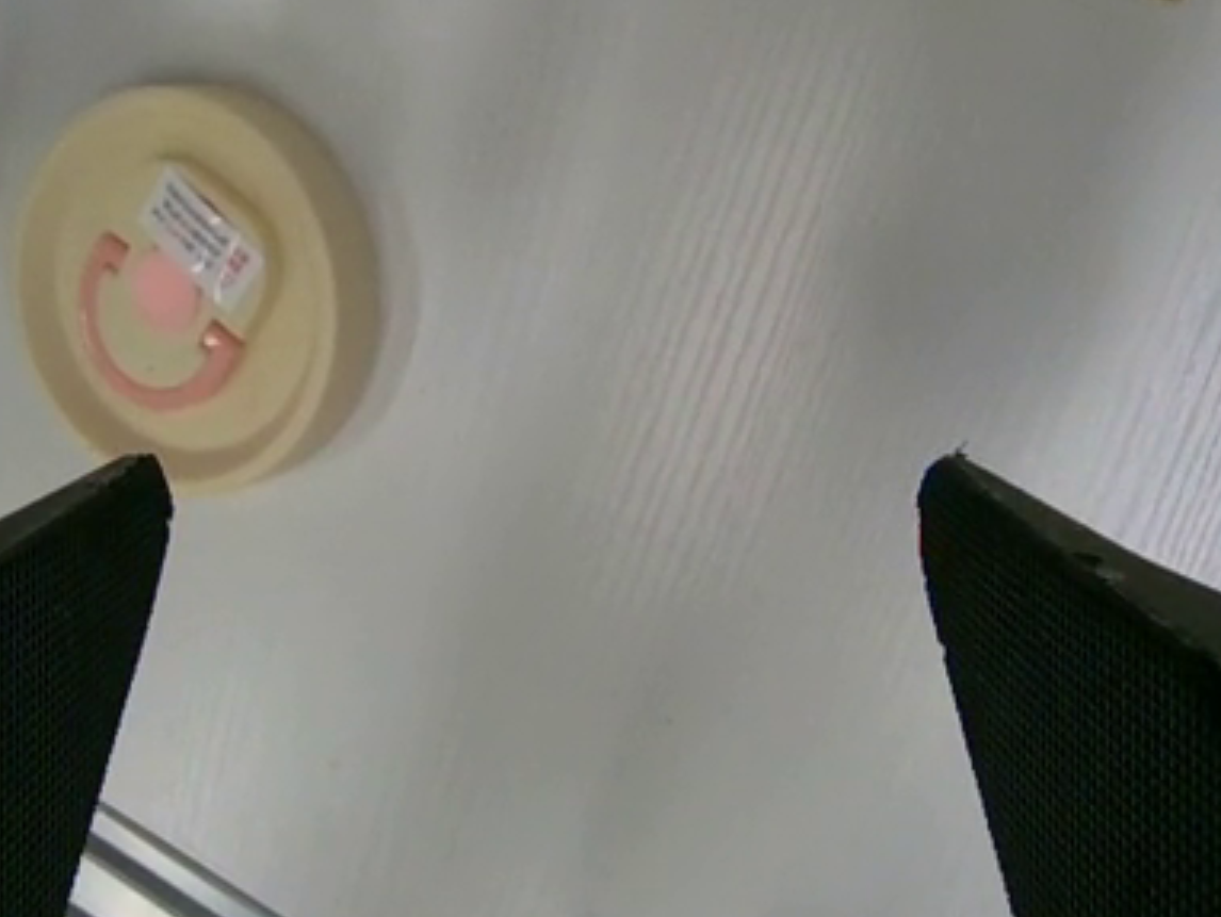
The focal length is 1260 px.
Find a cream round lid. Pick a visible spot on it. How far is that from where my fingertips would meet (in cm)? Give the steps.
Where the fingertips would meet: pixel (534, 475), depth: about 14.9 cm
Cream round lid: pixel (199, 292), depth: about 34.1 cm
Ahead = object depth - fingertip depth = 34.1 - 14.9 = 19.2 cm
Right of the fingertips: about -9.6 cm
Down from the fingertips: about -2.4 cm
Straight-line distance = sqrt(ahead^2 + right^2 + down^2) = sqrt(19.2^2 + (-9.6)^2 + (-2.4)^2) = 21.6 cm
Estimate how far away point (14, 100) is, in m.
0.38
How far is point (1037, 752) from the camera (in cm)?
11.3
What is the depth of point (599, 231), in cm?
31.3
